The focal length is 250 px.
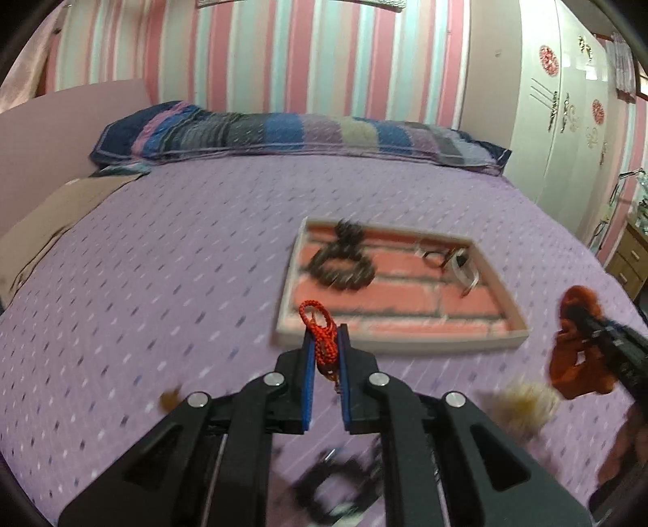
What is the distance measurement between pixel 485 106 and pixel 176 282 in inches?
72.73

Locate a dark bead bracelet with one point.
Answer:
(340, 268)

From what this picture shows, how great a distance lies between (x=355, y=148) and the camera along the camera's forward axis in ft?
3.208

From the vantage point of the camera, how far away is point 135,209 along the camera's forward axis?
51.8 centimetres

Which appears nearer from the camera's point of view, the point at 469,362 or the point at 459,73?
the point at 469,362

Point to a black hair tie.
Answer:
(435, 256)

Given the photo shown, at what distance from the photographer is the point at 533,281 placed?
1.279 ft

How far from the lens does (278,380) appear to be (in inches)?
2.86

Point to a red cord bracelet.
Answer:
(320,333)

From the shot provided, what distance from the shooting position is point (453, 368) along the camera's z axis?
24.5 centimetres

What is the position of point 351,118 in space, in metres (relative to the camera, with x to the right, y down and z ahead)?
(0.149, -0.806, 1.196)

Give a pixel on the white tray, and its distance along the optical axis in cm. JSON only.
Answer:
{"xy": [401, 345], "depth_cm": 24.9}

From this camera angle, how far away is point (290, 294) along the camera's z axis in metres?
0.307

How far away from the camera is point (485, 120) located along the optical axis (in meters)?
1.162

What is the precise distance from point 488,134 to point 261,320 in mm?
1688

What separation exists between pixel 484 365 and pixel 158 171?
115.2cm

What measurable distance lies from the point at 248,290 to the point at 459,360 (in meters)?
0.289

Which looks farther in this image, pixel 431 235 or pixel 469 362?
pixel 431 235

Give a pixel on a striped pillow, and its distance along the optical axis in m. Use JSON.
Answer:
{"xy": [284, 134], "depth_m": 0.936}

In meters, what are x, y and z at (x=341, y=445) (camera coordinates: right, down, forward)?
(0.015, 0.158, 0.180)

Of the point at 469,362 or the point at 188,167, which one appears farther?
the point at 188,167

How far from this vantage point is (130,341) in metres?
0.231
